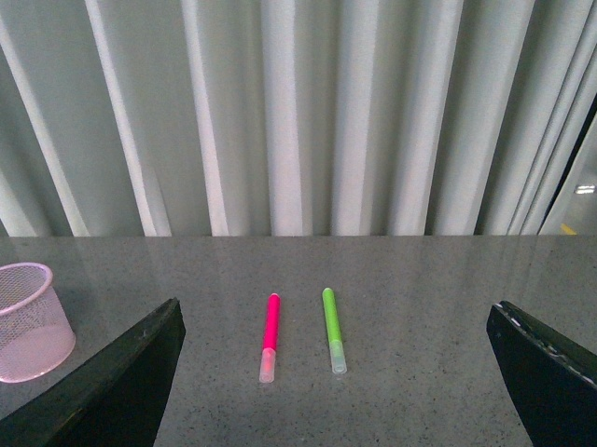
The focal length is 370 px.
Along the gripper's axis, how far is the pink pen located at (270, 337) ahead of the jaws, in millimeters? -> 238
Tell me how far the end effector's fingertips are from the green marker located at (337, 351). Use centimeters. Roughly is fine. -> 34
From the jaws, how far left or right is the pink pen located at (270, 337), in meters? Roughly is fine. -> left: 0.04
